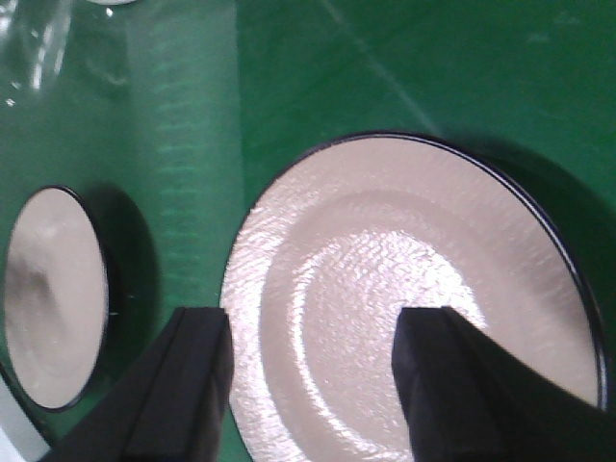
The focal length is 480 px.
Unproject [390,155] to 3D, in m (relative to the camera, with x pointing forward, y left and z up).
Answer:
(0.254, -0.044, 0.032)

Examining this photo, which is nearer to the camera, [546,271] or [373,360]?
[546,271]

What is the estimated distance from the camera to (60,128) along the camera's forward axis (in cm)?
56.5

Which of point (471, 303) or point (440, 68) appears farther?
point (440, 68)

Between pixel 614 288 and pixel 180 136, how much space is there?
1.111ft

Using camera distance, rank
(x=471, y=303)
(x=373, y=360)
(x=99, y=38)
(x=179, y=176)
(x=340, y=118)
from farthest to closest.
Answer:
1. (x=99, y=38)
2. (x=179, y=176)
3. (x=340, y=118)
4. (x=373, y=360)
5. (x=471, y=303)

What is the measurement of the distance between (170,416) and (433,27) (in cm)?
26.6

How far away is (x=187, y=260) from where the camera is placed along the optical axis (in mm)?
406

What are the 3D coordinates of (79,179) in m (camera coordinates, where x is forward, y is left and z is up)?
(0.528, 0.250, 0.039)

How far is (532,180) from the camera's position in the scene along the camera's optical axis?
0.24 m

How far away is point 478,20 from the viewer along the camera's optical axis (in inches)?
10.36

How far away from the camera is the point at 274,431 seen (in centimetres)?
30.2

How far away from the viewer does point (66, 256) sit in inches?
19.26

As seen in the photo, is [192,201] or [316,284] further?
[192,201]

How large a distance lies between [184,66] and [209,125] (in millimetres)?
67

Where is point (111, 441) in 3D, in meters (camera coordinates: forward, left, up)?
(0.069, 0.028, -0.033)

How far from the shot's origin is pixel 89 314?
1.490 ft

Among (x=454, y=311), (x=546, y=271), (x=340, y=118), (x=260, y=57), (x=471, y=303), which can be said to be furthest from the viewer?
(x=260, y=57)

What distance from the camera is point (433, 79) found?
0.28 meters

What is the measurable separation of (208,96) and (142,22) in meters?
0.13

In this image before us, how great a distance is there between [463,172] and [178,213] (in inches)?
10.51

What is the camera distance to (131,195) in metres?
0.46
